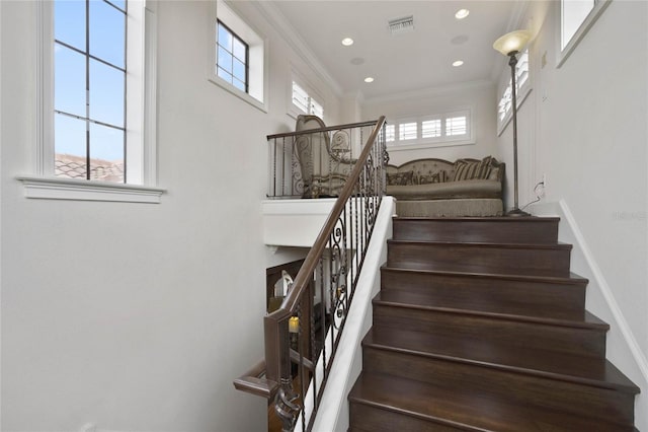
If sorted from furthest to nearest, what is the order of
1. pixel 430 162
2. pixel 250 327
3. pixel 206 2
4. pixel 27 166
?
pixel 430 162
pixel 250 327
pixel 206 2
pixel 27 166

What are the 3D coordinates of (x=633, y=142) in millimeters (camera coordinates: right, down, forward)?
(1421, -337, 1299)

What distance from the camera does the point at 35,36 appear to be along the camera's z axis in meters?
1.56

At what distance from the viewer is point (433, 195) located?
4.10 m

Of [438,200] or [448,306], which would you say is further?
[438,200]

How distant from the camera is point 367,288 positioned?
6.10 feet

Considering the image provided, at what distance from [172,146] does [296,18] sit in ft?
8.23

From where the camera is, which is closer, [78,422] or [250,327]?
[78,422]

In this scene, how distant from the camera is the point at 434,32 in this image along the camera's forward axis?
3746 mm

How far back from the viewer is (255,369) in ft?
3.57

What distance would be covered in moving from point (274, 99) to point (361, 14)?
4.82ft

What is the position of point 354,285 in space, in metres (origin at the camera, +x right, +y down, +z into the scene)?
(0.21, 0.47, 1.91)

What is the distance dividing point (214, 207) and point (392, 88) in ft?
14.2

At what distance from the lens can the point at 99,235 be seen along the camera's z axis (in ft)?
6.07

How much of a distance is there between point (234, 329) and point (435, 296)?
2.11 m

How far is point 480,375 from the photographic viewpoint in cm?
146

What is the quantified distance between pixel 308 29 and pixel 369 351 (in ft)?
13.1

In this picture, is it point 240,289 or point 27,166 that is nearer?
point 27,166

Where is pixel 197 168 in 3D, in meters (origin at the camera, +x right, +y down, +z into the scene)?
(-1.14, -0.43, 2.56)

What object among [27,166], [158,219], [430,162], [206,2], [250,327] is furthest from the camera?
[430,162]

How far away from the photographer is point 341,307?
176cm

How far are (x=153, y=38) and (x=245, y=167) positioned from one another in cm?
135

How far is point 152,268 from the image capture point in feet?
7.13
